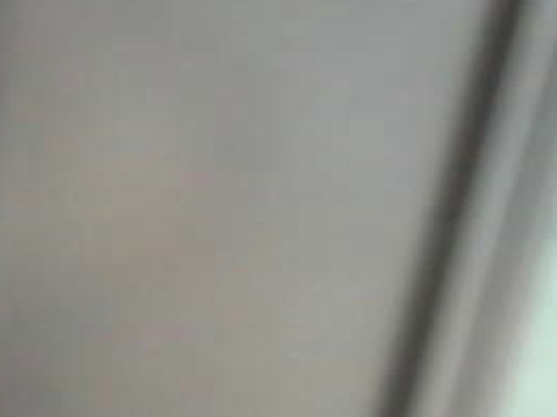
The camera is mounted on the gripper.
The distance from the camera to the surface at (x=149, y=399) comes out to 13.2 inches.
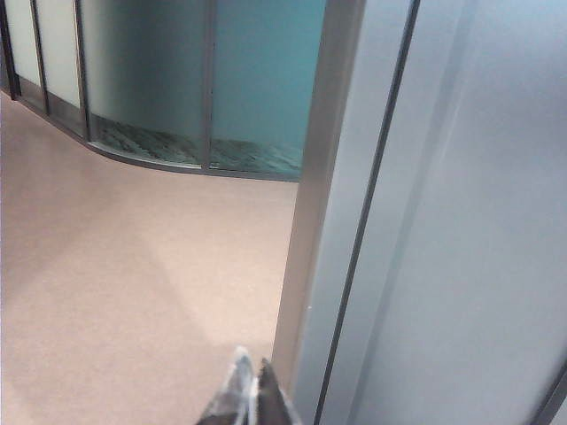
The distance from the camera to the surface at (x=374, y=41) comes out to 8.1 inches.
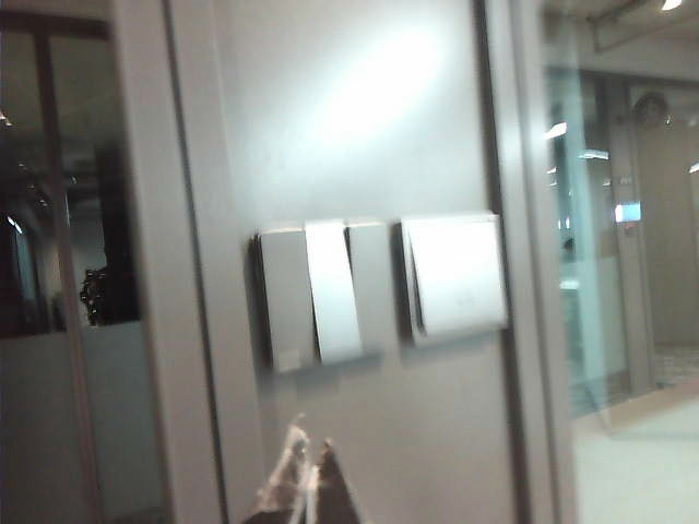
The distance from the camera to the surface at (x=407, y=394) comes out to 13.8 inches.
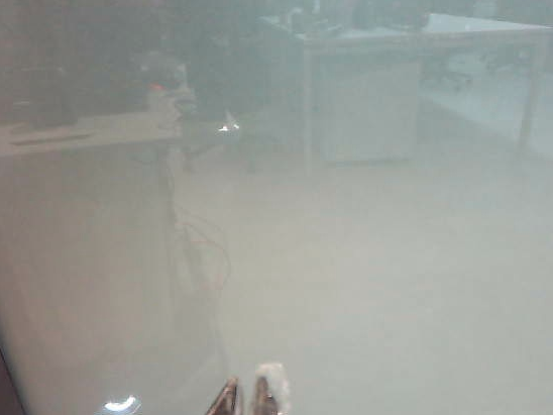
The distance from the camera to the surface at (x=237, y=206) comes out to 11.6 inches.
